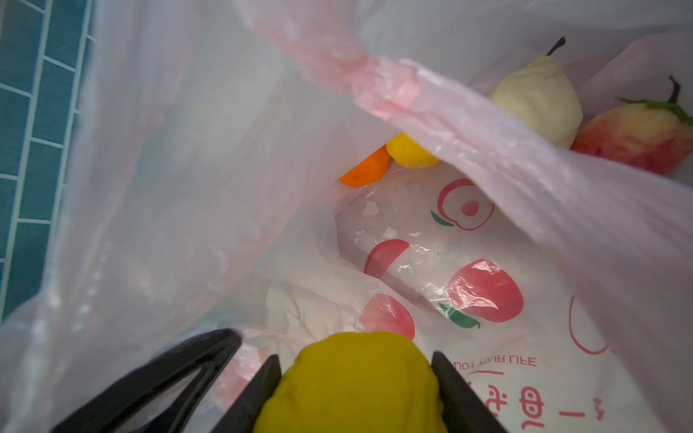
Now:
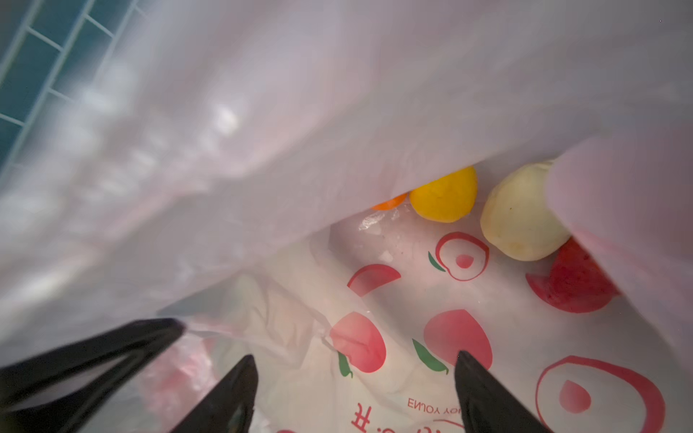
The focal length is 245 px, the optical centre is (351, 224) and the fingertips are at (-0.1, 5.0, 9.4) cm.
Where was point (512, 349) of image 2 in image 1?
[546, 285]
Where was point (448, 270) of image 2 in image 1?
[456, 223]
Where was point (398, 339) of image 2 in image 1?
[424, 307]
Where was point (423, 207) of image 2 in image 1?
[408, 158]
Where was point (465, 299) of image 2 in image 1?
[481, 248]
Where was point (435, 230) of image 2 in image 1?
[432, 187]
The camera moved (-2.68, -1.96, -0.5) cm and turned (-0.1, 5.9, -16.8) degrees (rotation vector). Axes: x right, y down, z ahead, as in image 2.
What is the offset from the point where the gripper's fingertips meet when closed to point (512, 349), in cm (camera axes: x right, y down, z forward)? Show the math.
Same point in image 1: (546, 285)
Lens distortion: small
Without the rotation = (546, 285) rotated by (0.1, -5.9, 16.8) degrees = (485, 327)
Disparity in x = 485 - 512 = -27 px
Pixels from centre = 485 - 351 = 134 px
Depth = (focal length * move right - pixels from centre * move ahead) / disparity = (245 * (-2.68) - 134 * (-0.5)) / (-27) = (-656.6 - (-67)) / (-27) = -589.6 / (-27) = 21.8 cm
Right of the camera ~ 14.3 cm
Down from the camera ~ 10.4 cm
From the fingertips = (right, down, depth) - fingertips = (14.3, 10.4, 21.8) - (-0.1, 5.0, 9.4) = (14.4, 5.4, 12.4) cm
Between the fingers? no
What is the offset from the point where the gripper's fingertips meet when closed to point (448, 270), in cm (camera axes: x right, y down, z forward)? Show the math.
Same point in image 1: (456, 223)
Lens distortion: small
Without the rotation = (456, 223) rotated by (0.1, -5.9, 16.8) degrees = (424, 248)
Disparity in x = 424 - 448 = -24 px
Pixels from centre = 424 - 351 = 73 px
Depth = (focal length * move right - pixels from centre * move ahead) / disparity = (245 * (-2.68) - 73 * (-0.5)) / (-24) = (-656.6 - (-36.5)) / (-24) = -620.1 / (-24) = 25.8 cm
Right of the camera ~ 10.2 cm
Down from the camera ~ 4.5 cm
From the fingertips = (right, down, depth) - fingertips = (10.2, 4.5, 25.8) - (-0.1, 5.0, 9.4) = (10.3, -0.5, 16.4) cm
Between the fingers? no
